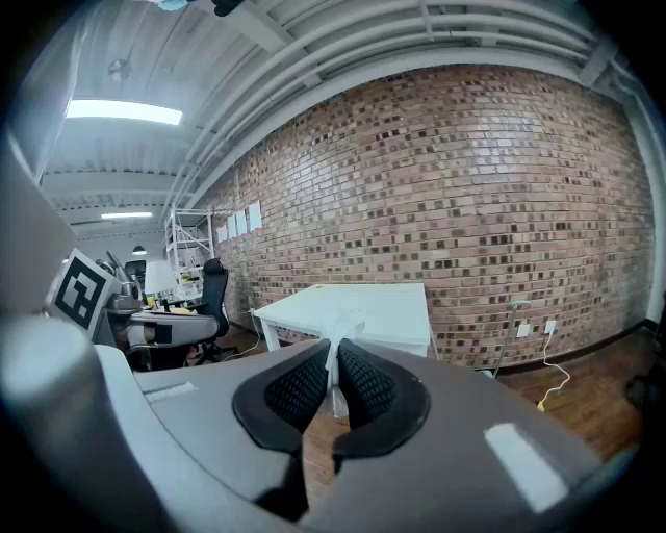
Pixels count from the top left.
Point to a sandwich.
I can't spot any sandwich.
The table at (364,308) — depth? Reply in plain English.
About 66.2 centimeters.
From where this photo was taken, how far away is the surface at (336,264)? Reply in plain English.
Looks like 118.4 centimeters.
